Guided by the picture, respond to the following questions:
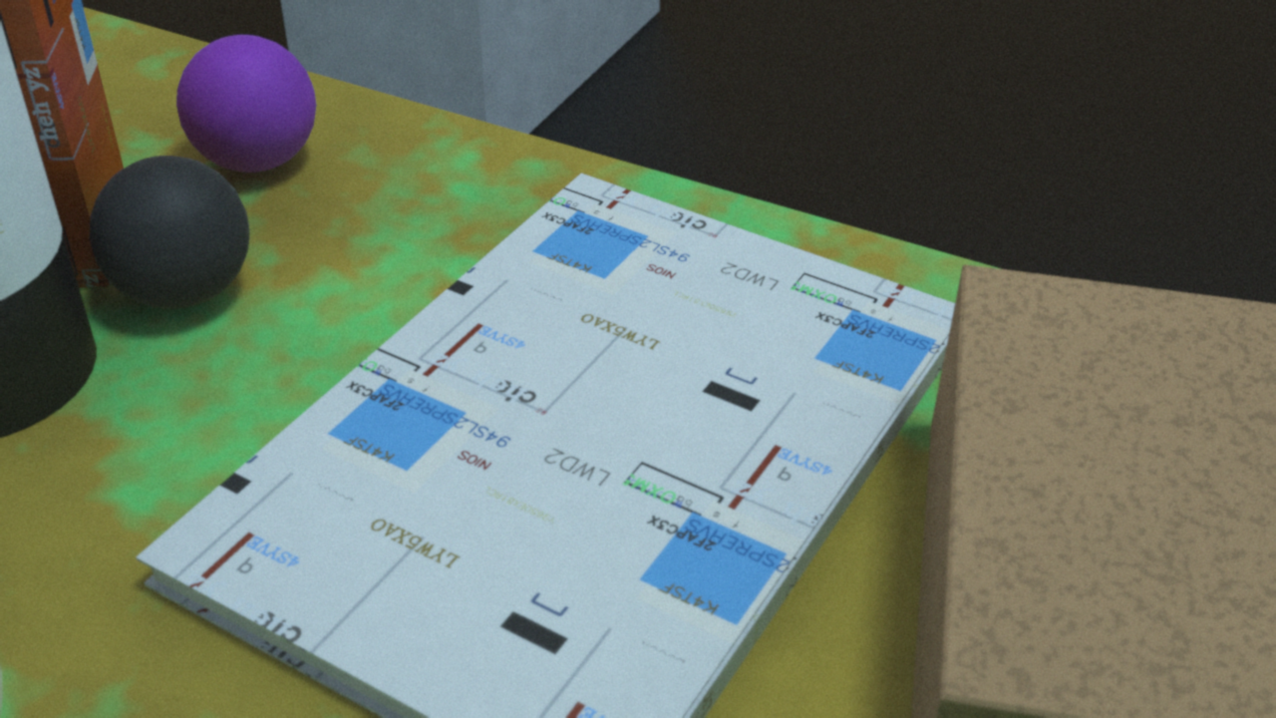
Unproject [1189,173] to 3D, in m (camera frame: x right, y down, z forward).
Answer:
(0.636, -0.214, 1.674)

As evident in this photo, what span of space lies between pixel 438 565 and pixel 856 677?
0.318ft

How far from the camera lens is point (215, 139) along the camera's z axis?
44.5 cm

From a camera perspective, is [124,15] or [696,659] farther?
[124,15]

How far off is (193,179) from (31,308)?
0.187 feet

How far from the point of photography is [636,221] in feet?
1.426

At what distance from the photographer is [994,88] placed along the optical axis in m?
1.815

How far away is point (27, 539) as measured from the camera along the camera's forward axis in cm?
34.8

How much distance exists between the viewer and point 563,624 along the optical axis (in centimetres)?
31.8

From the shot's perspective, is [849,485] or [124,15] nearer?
[849,485]

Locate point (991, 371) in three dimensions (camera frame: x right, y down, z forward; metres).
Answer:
(0.077, 0.003, 0.318)

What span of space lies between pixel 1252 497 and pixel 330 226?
0.909 feet

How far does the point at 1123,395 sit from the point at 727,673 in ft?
0.343

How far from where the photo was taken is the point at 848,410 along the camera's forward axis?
0.372 meters

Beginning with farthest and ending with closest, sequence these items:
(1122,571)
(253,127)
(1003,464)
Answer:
1. (253,127)
2. (1003,464)
3. (1122,571)

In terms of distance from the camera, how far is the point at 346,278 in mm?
428

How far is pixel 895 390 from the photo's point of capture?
1.241 ft
